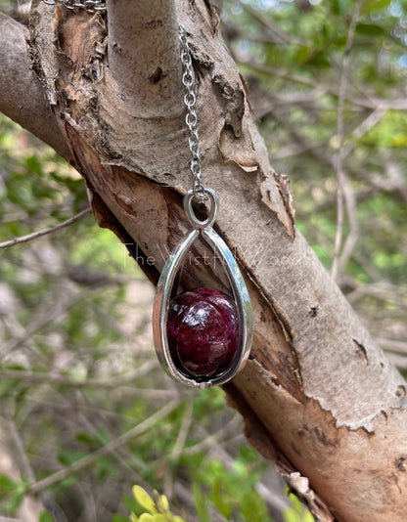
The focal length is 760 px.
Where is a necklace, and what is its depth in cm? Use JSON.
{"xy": [202, 311], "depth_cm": 16.1}
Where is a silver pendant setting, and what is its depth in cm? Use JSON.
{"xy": [235, 287], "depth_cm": 15.7}
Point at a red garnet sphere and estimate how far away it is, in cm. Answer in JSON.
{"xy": [203, 331], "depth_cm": 16.4}
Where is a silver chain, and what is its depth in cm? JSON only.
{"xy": [185, 82], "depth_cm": 15.0}
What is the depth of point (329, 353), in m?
0.166
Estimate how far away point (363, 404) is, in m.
0.169
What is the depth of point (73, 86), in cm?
14.8
